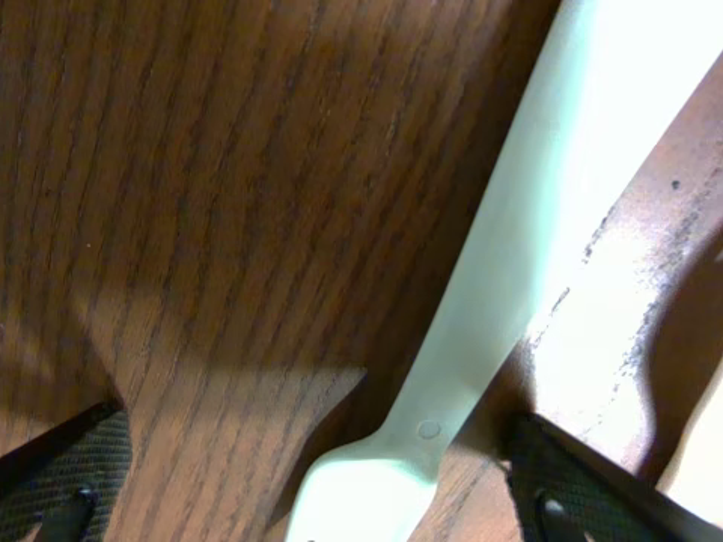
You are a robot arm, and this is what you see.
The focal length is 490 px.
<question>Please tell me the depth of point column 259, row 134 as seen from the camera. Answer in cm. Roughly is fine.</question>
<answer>7 centimeters</answer>
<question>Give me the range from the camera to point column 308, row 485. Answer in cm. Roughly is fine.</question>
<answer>10 centimeters</answer>
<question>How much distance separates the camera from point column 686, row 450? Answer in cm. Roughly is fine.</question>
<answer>10 centimeters</answer>
